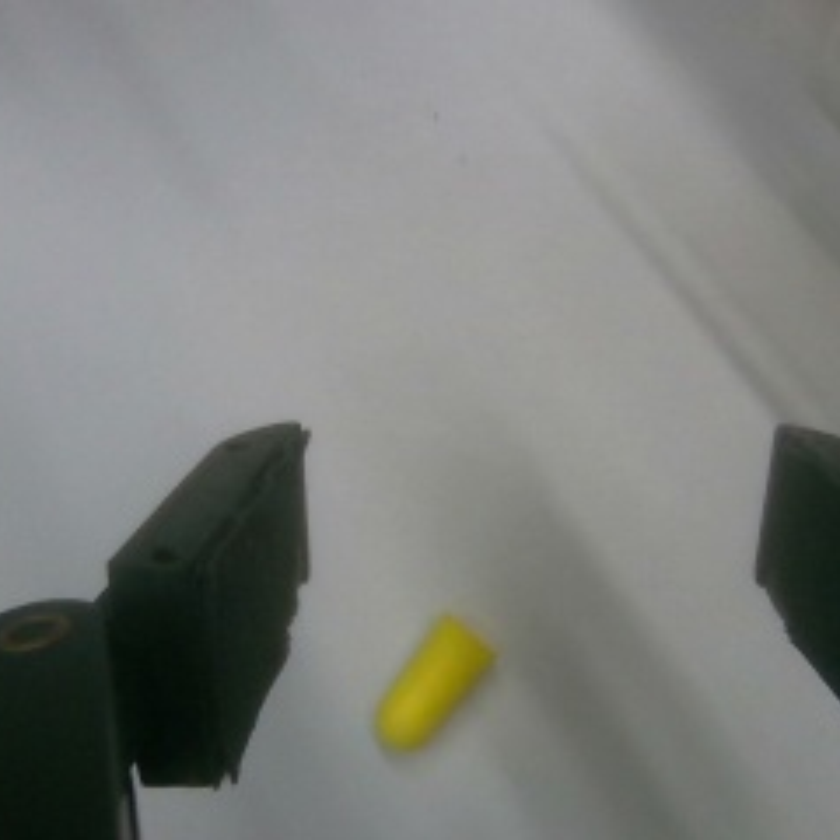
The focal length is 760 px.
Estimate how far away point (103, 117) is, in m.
0.184
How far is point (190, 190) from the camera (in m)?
0.177
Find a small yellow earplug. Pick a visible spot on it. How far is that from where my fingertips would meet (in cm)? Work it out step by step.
Where the fingertips would meet: pixel (524, 464), depth ≈ 11.2 cm
Small yellow earplug: pixel (446, 666), depth ≈ 13.5 cm
Ahead = object depth − fingertip depth = 13.5 − 11.2 = 2.3 cm
Right of the fingertips ≈ -1.2 cm
Down from the fingertips ≈ 3.7 cm
Distance = √(ahead² + right² + down²) = √(2.3² + (-1.2)² + 3.7²) = 4.5 cm
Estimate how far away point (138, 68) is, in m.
0.189
